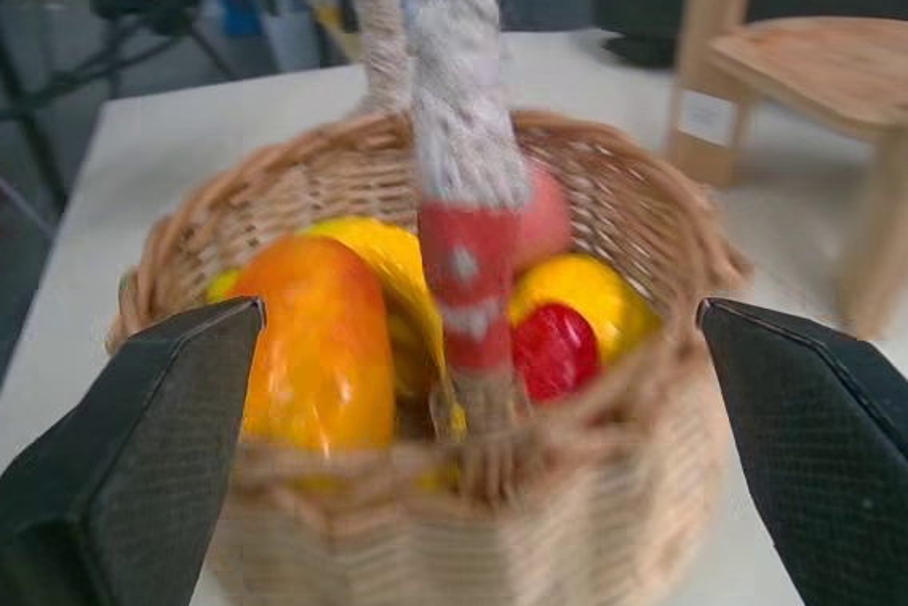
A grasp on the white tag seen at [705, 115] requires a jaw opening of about 3.6 centimetres.
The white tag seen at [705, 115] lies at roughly 42.6 centimetres from the camera.
